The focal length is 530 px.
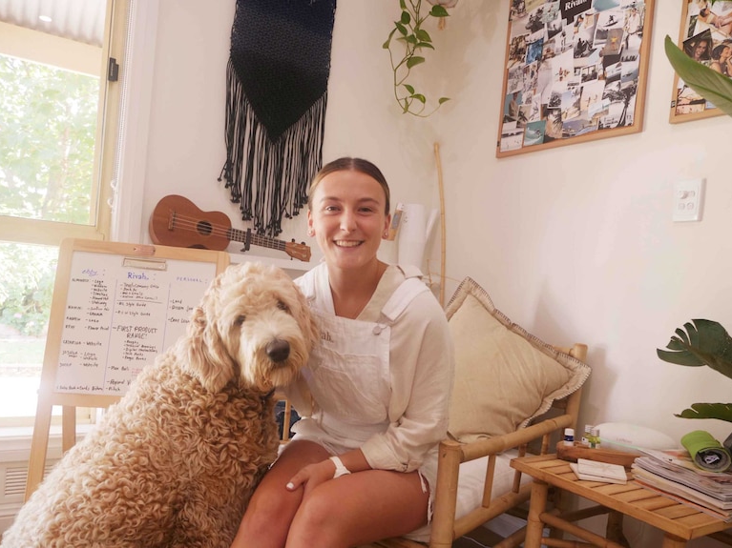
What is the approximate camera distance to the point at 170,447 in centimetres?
113

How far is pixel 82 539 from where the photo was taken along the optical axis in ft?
3.40

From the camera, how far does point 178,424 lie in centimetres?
115

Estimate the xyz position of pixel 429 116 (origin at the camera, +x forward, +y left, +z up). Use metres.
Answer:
(2.90, -0.35, 0.86)

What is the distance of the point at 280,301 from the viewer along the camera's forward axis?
1.19 m

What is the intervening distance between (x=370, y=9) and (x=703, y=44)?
5.18 ft

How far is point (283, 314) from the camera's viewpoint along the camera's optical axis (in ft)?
3.83

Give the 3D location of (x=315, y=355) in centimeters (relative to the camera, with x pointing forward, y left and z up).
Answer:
(134, 13, -21)

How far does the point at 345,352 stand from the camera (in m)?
1.31

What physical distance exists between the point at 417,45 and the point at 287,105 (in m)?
0.75

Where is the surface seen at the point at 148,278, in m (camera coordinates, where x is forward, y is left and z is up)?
(1.77, 0.73, -0.02)

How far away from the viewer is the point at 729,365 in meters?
1.20

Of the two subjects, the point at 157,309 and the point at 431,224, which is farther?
the point at 431,224

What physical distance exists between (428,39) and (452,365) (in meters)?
1.94

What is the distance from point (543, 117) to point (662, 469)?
149cm

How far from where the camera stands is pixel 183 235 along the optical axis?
2.14 meters

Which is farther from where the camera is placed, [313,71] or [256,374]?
[313,71]

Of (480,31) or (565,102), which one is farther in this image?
(480,31)

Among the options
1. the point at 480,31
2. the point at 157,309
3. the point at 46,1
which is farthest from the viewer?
the point at 480,31

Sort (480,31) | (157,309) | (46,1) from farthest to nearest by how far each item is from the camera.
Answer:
1. (480,31)
2. (46,1)
3. (157,309)

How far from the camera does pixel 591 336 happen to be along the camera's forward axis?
205 cm

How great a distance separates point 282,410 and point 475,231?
4.09ft

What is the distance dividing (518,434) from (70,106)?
2152mm
